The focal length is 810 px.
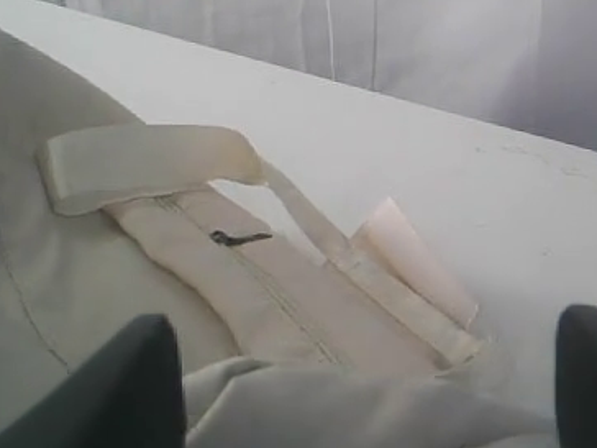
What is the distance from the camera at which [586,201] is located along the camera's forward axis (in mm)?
638

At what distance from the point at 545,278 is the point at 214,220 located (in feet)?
0.808

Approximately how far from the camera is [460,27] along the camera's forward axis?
2.421ft

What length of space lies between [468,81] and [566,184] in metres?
0.166

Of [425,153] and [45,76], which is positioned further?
[425,153]

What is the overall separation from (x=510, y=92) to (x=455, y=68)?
59mm

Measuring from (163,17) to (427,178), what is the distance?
43.1cm

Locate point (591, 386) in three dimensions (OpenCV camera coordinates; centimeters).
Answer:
(3.7, 2.1, 10.3)

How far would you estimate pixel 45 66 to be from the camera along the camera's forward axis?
1.490ft

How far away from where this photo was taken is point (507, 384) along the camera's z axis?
505 mm

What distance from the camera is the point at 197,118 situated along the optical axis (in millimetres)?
702

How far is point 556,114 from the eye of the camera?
0.741m

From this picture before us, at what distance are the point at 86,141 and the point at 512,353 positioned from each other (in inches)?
11.60

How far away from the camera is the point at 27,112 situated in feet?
1.461

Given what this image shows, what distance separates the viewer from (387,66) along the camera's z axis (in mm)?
812

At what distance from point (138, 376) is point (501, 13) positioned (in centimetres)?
66.9

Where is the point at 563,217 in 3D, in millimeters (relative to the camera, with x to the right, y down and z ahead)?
(207, -5, 623)

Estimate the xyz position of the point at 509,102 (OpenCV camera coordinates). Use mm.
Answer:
(203, -117, 761)

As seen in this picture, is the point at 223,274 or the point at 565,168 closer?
the point at 223,274

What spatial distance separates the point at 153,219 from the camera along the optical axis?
47.3cm

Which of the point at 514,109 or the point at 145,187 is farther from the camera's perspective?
the point at 514,109
